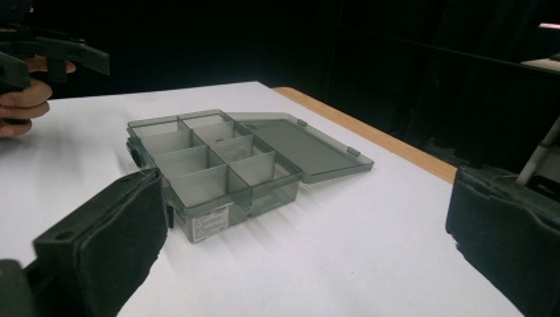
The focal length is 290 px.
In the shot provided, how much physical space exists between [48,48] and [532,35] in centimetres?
176.4

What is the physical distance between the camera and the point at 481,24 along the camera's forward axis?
135.4cm

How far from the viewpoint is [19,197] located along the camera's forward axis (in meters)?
0.28

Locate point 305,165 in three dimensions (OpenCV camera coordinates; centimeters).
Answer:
(3.6, 1.0, 39.0)

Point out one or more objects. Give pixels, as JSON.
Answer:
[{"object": "box", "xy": [211, 164]}]

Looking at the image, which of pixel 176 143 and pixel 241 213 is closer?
pixel 241 213

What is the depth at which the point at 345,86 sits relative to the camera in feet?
5.20

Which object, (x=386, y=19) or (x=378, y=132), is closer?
(x=378, y=132)

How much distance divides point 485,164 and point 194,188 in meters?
1.67

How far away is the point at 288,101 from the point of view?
2.034ft

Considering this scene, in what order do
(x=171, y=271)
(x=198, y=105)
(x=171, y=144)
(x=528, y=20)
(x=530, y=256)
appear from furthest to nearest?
(x=528, y=20)
(x=198, y=105)
(x=171, y=144)
(x=171, y=271)
(x=530, y=256)

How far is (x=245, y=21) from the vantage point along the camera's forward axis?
3.304ft

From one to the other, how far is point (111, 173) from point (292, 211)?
0.22 m

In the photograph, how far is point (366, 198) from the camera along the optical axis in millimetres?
347

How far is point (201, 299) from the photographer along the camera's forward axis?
0.704 feet

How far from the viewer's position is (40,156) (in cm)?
34.5

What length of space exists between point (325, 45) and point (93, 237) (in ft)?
4.89

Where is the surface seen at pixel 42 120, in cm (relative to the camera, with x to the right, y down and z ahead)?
(-34.9, -5.5, 42.0)
